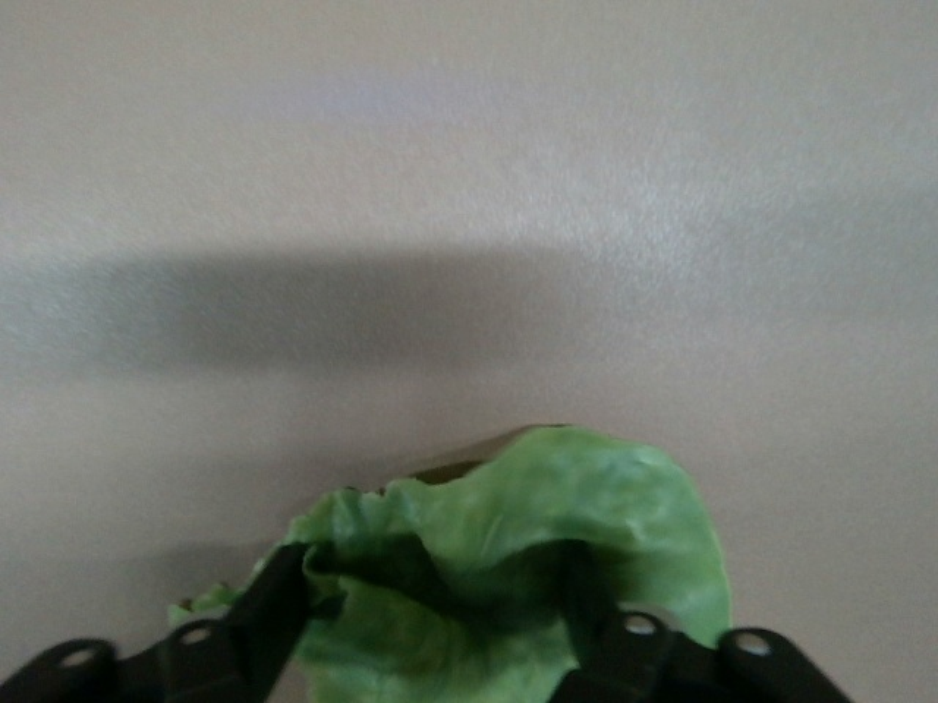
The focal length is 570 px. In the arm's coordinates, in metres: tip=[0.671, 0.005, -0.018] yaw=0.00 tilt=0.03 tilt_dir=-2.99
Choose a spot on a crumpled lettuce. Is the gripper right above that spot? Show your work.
Crumpled lettuce: at (513, 557)
Where the gripper would land: (435, 560)
Error right in the picture ≈ 0.021 m
Error up in the picture ≈ 0.018 m
Picture right, in the arm's axes = (cos(yaw), sin(yaw)) = (cos(0.00), sin(0.00)) = (1.000, 0.000)
Picture up, in the arm's axes = (-sin(yaw), cos(yaw)) = (0.000, 1.000)
Move = error right * picture right + error up * picture up = 0.021 * (1.000, 0.000) + 0.018 * (0.000, 1.000) = (0.021, 0.018) m
Goal = tip + move = (0.671, 0.005) + (0.021, 0.018) = (0.692, 0.023) m
Length of the move = sqrt(0.021^2 + 0.018^2) = 0.028 m
Lined up (within 0.02 m)? 0.028 >= 0.02, so no
